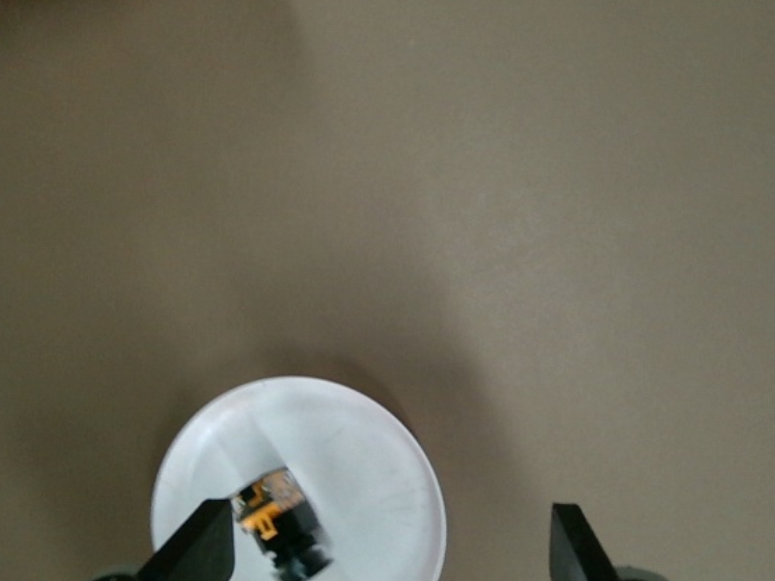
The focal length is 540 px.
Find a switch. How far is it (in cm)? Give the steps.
Position in the image: (280, 527)
Edge pixels: (253, 482), (314, 574)
Span in the image = √((314 - 253)² + (574 - 482)²) = 110 px
Physical span ≈ 6.5 cm
Distance from the camera = focal length · physical span / span in the image = 540 · 6.5 / 110 = 31.9 cm
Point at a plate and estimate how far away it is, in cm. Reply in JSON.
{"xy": [367, 471], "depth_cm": 34.7}
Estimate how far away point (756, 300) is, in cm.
33.4
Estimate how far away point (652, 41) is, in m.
0.336
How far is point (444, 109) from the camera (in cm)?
34.3
